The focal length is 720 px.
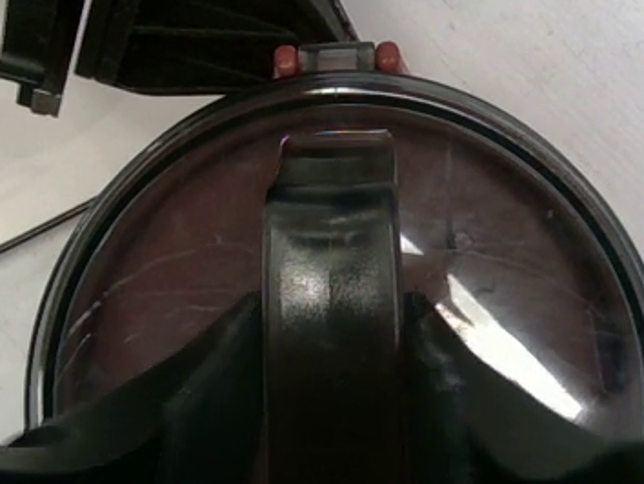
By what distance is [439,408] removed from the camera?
96 mm

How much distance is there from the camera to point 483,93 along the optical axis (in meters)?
0.31

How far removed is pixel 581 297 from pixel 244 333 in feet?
0.25

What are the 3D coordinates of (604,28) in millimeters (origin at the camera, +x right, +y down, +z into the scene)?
(124, -94, 304)

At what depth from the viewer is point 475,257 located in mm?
157

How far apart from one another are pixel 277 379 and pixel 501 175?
7.1cm

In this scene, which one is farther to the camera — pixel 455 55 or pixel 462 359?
pixel 455 55

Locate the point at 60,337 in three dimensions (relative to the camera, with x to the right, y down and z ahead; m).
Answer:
(-0.058, 0.021, 0.162)

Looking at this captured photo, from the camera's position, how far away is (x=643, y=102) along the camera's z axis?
0.30 meters

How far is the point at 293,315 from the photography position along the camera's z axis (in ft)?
0.40

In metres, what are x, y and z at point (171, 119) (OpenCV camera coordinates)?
(-0.064, -0.053, 0.312)

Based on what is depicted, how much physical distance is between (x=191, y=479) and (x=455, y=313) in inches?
3.01

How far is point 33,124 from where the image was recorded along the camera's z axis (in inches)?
12.48

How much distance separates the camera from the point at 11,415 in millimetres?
315

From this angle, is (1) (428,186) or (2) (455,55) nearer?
(1) (428,186)

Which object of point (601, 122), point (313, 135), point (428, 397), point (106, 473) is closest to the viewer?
point (106, 473)

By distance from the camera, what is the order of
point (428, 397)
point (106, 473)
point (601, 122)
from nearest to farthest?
point (106, 473)
point (428, 397)
point (601, 122)

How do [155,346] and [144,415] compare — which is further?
[155,346]

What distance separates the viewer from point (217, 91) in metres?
0.21

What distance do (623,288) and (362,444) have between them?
0.07m

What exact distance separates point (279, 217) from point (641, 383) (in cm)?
8.8

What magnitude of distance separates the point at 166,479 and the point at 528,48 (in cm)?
26.8

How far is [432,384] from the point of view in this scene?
0.332 ft
